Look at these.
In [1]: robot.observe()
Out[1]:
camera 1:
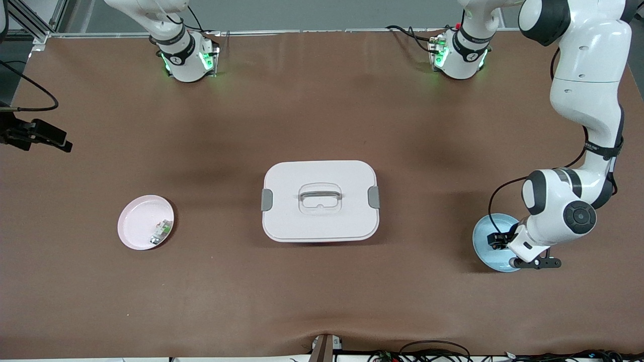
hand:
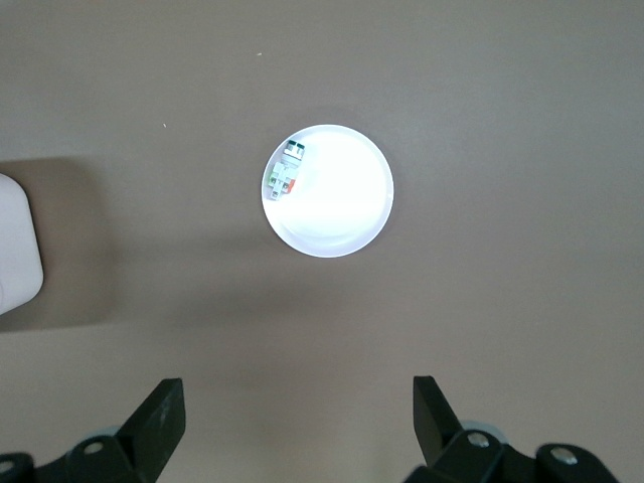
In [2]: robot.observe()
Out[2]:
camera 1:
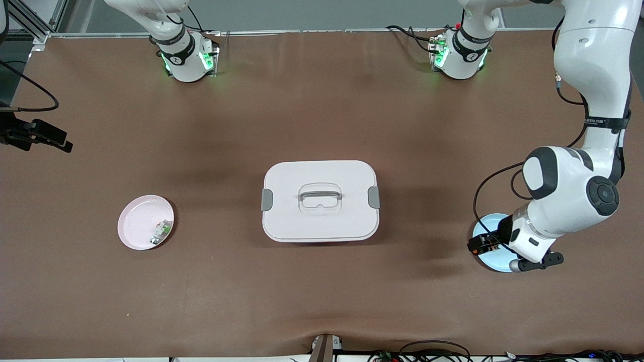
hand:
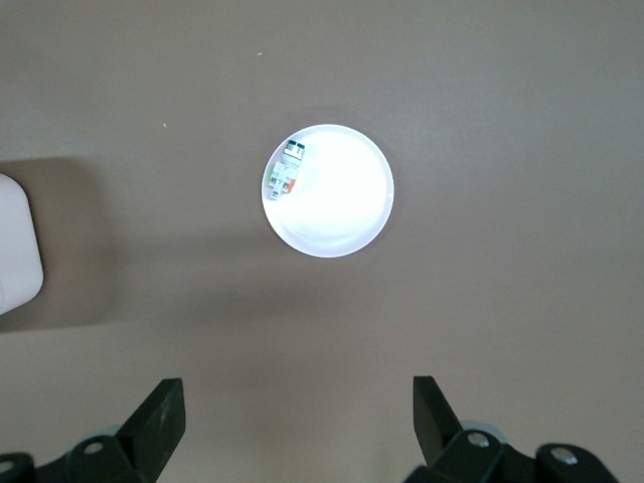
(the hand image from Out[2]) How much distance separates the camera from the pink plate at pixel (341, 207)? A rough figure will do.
562 millimeters
